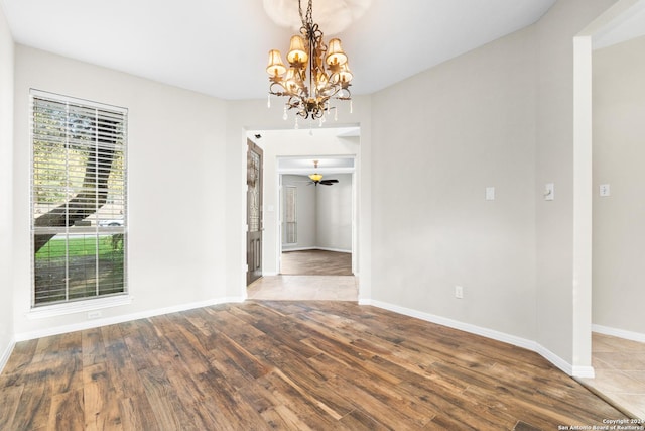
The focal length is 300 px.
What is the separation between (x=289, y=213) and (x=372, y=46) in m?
7.91

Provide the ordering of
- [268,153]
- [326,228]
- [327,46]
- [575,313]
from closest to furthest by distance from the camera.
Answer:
[575,313]
[327,46]
[268,153]
[326,228]

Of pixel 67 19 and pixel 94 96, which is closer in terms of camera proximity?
pixel 67 19

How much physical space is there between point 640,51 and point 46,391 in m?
5.62

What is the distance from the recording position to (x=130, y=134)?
337 cm

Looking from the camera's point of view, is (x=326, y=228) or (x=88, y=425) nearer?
(x=88, y=425)

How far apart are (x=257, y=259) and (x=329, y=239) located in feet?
17.3

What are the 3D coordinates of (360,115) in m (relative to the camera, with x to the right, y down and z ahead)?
(0.51, -1.35, 4.00)

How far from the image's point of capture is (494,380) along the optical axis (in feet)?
6.91

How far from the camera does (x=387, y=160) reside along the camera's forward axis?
3.80 meters

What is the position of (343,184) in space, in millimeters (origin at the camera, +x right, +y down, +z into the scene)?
(725, -1096, 10383)

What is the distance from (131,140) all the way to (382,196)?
3.07 metres

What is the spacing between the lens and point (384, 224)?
385cm

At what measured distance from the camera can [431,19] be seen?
2498mm

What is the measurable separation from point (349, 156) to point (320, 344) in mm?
4221

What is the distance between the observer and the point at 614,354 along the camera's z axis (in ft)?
8.14

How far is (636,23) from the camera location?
2592 millimetres

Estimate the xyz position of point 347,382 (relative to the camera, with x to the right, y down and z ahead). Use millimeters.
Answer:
(175, 1177, 2094)

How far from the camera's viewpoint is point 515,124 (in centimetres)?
269

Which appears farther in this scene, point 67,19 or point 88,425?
point 67,19

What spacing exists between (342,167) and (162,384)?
23.5ft

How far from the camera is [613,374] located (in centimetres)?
216

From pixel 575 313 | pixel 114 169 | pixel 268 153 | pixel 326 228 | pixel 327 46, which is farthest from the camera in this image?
pixel 326 228
